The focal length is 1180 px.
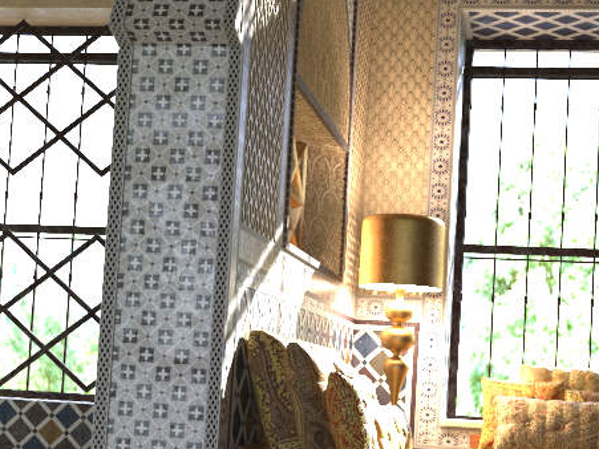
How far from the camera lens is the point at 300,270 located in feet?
27.7

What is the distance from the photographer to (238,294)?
6.68 metres

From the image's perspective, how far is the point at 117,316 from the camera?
642 cm

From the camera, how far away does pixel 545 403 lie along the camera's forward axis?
10.1 meters

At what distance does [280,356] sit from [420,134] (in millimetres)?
4921

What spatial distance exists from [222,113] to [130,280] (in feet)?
3.40

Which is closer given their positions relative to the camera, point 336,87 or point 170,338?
point 170,338

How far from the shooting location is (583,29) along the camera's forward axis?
11.8 metres

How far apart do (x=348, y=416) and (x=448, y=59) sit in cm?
560

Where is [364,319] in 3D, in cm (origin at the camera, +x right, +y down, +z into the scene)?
(62, 91, 1119)

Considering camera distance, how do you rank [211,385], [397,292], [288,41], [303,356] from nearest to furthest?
1. [211,385]
2. [303,356]
3. [288,41]
4. [397,292]

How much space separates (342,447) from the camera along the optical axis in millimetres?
6595

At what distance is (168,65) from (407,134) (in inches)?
202

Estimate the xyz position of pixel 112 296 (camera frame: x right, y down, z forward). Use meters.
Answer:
(-1.02, 0.40, 6.42)

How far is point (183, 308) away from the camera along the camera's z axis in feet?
20.8

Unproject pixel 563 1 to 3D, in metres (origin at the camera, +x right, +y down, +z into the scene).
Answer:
(2.51, -2.10, 11.28)

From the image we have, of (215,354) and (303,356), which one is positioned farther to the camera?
(303,356)

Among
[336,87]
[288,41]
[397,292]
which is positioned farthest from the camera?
[397,292]

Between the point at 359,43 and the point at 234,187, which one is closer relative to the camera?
the point at 234,187

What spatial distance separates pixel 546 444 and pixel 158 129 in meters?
5.08

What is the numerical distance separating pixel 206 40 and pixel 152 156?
0.69 m

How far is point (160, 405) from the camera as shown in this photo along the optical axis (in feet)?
20.7

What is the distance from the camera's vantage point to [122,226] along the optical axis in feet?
21.3
